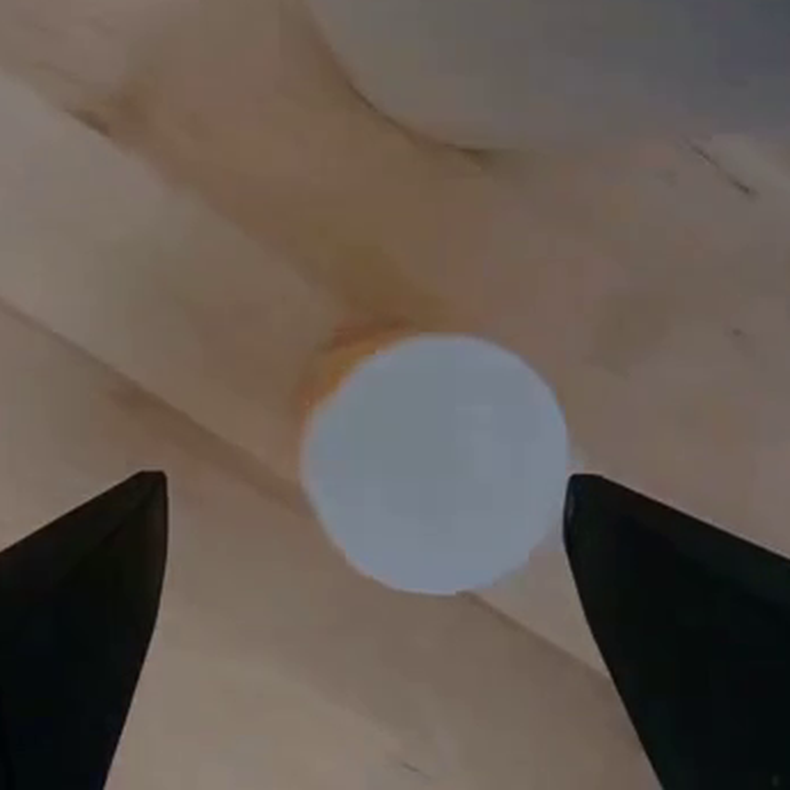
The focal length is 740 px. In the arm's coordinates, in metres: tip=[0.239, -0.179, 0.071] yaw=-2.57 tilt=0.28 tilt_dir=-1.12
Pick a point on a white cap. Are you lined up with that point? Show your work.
White cap: pixel (436, 463)
Spot straight below the gripper: (368, 486)
Error right in the picture ~ 0.012 m
Error up in the picture ~ 0.004 m
Picture right, in the arm's axes = (cos(yaw), sin(yaw)) = (cos(-2.57), sin(-2.57)) = (-0.841, -0.541)
Picture up, in the arm's axes = (-sin(yaw), cos(yaw)) = (0.541, -0.841)
Move = error right * picture right + error up * picture up = 0.012 * (-0.841, -0.541) + 0.004 * (0.541, -0.841) = (-0.008, -0.010) m
Target = tip + move = (0.239, -0.179) + (-0.008, -0.010) = (0.231, -0.189) m
Length of the move = sqrt((-0.008)**2 + (-0.010)**2) = 0.013 m
Lined up (within 0.02 m)? 0.013 < 0.02, so yes
